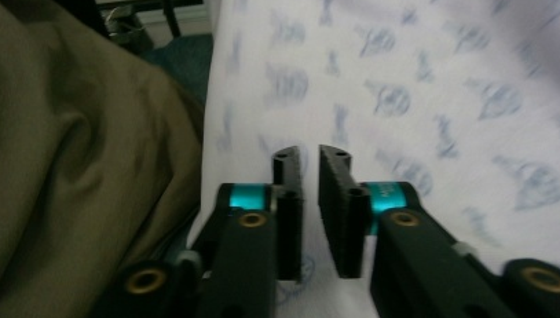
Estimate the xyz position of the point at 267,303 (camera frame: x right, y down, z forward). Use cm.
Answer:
(-0.2, 2.3, 4.8)

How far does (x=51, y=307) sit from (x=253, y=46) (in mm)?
205

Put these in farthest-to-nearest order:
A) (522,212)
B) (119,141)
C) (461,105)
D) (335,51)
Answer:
(119,141)
(335,51)
(461,105)
(522,212)

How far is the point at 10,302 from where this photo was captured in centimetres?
17.6

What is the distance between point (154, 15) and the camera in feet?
3.849

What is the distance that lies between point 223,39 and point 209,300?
0.578ft

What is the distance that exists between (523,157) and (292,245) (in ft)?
0.453

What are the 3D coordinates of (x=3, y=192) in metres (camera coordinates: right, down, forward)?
(-0.163, 0.020, 0.174)

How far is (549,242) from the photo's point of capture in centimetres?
13.3

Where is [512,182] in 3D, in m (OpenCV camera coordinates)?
(0.115, 0.012, 0.147)

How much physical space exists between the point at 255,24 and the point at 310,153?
10.0 cm

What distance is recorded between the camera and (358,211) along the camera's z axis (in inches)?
3.04

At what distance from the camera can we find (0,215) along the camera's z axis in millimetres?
172

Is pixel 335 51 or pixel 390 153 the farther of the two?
pixel 335 51

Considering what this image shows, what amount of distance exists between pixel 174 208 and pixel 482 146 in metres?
0.213

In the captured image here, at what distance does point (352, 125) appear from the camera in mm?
164

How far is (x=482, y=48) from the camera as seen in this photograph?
18.1cm

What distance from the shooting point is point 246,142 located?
0.161 m

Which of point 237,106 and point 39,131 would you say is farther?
point 39,131

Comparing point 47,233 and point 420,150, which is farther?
point 47,233

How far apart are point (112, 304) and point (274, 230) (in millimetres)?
33

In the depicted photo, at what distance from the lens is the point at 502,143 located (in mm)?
149

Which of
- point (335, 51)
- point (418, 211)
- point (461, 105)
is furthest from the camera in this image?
point (335, 51)
